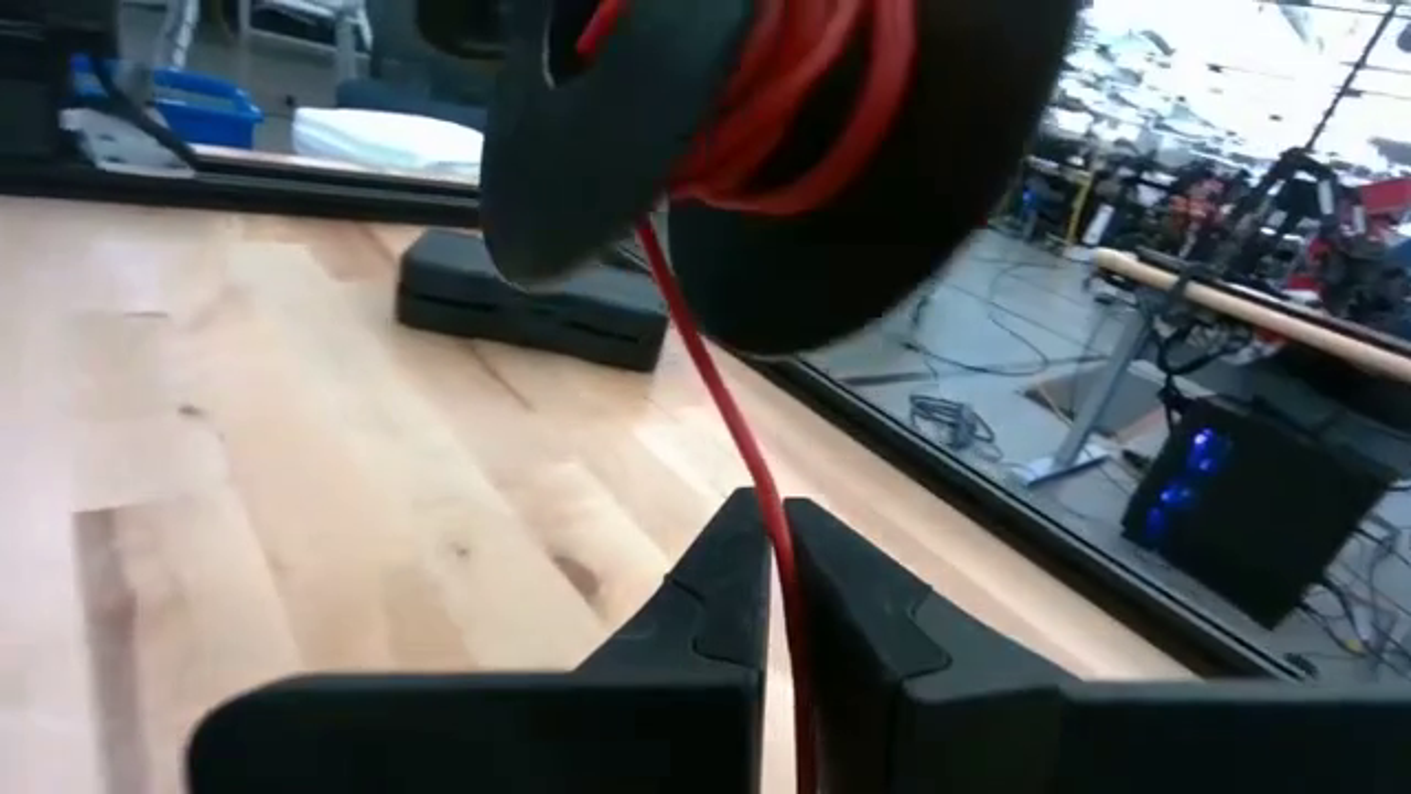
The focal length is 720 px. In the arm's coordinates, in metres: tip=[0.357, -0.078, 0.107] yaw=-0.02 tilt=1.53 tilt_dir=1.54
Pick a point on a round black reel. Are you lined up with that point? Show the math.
Round black reel: at (796, 276)
Spot straight below the gripper: below the image
Error right in the image ~ -0.009 m
Error up in the image ~ -0.008 m (measured parallel to the ground, though from here the point appears above the landing spot)
Image right, in the arm's axes = (cos(yaw), sin(yaw)) = (cos(-0.02), sin(-0.02)) = (1.000, -0.020)
Image up, in the arm's axes = (-sin(yaw), cos(yaw)) = (0.020, 1.000)
Move = error right * image right + error up * image up = -0.009 * (1.000, -0.020) + (-0.008) * (0.020, 1.000) = (-0.009, -0.008) m
Goal = tip + move = (0.357, -0.078) + (-0.009, -0.008) = (0.348, -0.086) m
Distance to move = sqrt((-0.009)**2 + (-0.008)**2) = 0.012 m
Lined up (within 0.02 m)? 0.012 < 0.02, so yes
